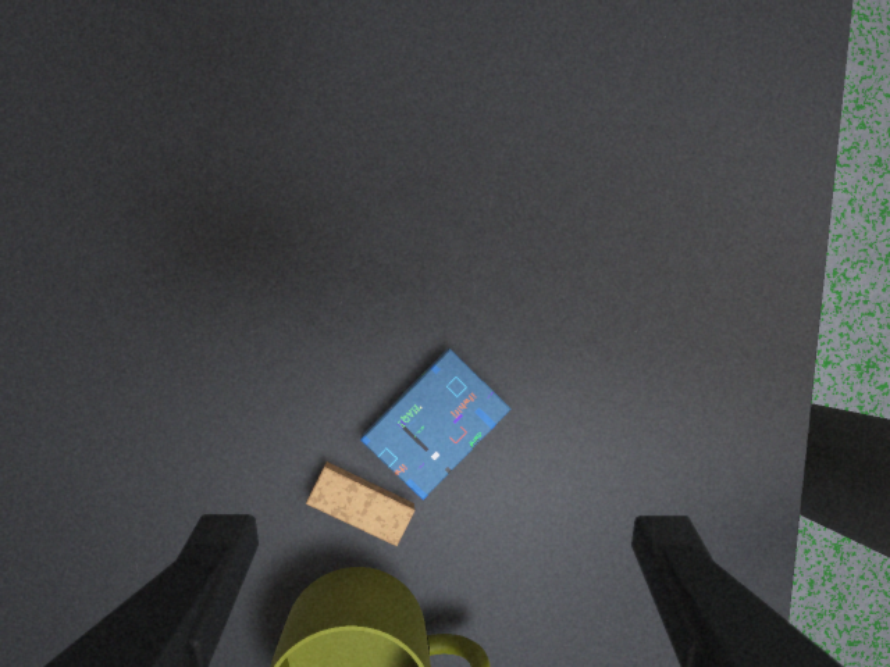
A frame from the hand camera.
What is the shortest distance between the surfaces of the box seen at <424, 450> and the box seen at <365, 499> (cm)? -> 0.7 cm
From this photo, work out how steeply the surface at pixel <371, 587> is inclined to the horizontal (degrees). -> 89°
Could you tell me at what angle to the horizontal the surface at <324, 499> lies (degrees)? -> 0°
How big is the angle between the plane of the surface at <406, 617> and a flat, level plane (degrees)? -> 89°
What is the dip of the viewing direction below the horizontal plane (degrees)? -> 85°
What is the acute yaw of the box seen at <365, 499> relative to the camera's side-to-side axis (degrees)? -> 27°
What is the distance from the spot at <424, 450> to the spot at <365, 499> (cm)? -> 4.1 cm
